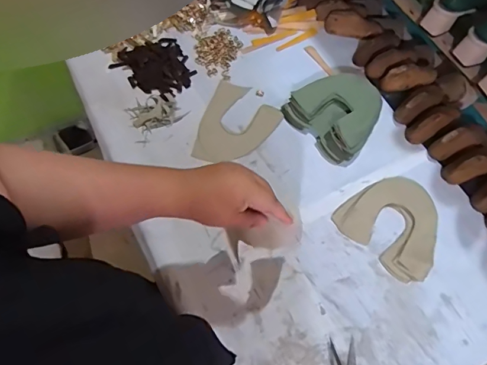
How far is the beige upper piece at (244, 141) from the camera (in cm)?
82.0
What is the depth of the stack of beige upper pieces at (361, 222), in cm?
71.4
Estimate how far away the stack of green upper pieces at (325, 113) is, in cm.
82.1
